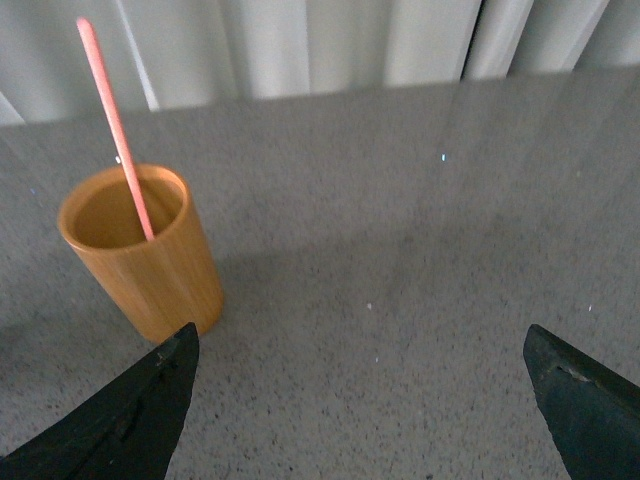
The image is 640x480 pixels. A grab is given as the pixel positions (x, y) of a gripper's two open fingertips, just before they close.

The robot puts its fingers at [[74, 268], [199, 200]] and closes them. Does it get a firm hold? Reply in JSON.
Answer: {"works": true}

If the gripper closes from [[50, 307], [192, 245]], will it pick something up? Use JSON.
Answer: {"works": false, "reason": "finger_hits_object"}

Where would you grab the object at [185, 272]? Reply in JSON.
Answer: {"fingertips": [[53, 239], [182, 173]]}

